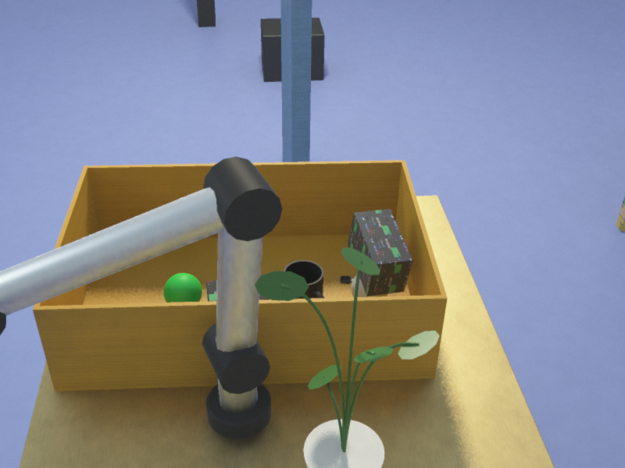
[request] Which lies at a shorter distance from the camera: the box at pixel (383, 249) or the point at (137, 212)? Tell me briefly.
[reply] The box at pixel (383, 249) sits closer.
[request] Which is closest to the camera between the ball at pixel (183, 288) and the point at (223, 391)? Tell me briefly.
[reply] Looks like the point at (223, 391).
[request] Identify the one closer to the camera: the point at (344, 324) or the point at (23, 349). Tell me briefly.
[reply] The point at (344, 324) is the nearer one.
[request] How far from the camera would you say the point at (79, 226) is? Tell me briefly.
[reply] 133 cm.
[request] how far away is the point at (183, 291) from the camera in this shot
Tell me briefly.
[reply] The depth is 129 cm.
